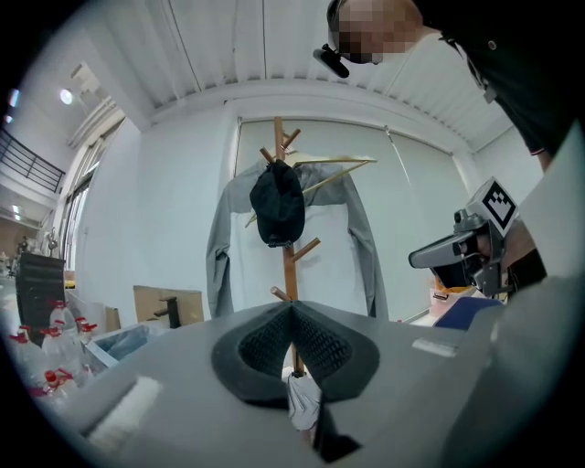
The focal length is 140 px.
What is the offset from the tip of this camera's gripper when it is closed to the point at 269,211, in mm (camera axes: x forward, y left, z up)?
(201, 62, 102)

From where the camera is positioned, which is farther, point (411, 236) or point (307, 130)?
point (307, 130)

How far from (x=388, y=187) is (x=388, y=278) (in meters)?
0.809

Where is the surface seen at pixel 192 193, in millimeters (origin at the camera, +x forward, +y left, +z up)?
(782, 669, 264)

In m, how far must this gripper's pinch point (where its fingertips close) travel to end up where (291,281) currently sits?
0.259

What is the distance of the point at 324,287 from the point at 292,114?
1662 millimetres

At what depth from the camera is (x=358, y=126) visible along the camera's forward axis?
1.287 metres

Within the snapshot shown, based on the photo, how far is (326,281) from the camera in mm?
367

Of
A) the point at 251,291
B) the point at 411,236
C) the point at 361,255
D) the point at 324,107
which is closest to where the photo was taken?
the point at 361,255

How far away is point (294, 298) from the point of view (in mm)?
346

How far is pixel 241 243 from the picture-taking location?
1.398 ft

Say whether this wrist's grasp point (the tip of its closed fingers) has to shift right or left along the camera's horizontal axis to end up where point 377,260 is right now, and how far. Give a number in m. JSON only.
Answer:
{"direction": "right", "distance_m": 0.240}

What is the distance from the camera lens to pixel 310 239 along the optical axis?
1.339 ft

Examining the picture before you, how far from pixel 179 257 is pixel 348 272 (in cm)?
89.5

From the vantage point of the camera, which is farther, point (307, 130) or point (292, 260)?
point (307, 130)

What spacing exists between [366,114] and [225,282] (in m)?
2.057

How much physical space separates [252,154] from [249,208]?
90.0 cm

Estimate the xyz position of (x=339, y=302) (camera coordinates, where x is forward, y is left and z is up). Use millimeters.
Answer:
(346, -129, -191)

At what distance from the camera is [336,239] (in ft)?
1.284

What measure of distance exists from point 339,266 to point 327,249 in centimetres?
6.0

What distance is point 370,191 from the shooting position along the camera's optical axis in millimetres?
1072

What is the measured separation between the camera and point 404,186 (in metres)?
1.126

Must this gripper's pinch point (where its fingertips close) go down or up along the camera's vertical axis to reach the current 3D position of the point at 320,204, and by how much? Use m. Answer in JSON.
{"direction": "up", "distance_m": 0.146}

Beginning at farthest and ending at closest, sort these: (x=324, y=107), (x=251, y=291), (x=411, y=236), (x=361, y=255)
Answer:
(x=324, y=107), (x=411, y=236), (x=251, y=291), (x=361, y=255)

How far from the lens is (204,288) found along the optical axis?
650 millimetres

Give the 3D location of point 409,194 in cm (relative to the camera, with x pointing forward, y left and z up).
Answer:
(111.0, -116.2, 38.7)

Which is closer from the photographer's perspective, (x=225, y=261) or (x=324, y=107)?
(x=225, y=261)
